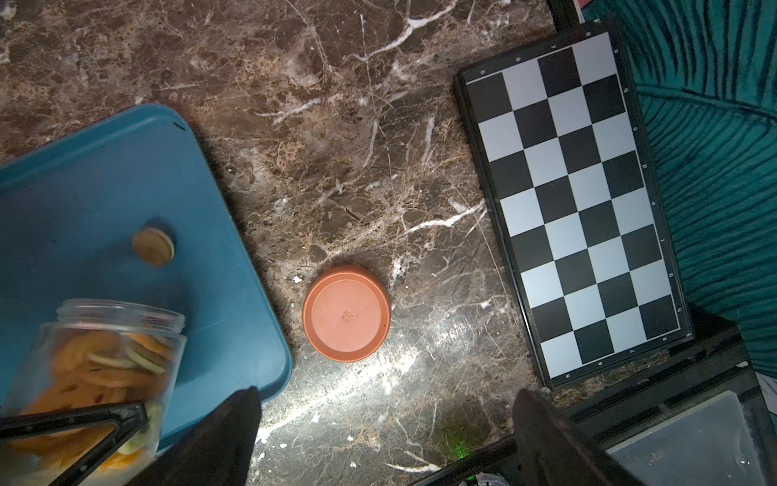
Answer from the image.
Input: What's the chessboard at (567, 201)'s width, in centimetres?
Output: Roughly 14.3 centimetres.
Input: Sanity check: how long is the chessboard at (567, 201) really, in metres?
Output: I'd put the chessboard at (567, 201) at 0.272 metres.
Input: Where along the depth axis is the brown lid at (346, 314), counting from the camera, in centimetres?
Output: That's 24.7 centimetres.
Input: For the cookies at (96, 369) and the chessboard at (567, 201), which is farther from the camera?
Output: The chessboard lies farther out.
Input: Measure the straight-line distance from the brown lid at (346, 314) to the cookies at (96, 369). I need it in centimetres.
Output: I get 16.7 centimetres.
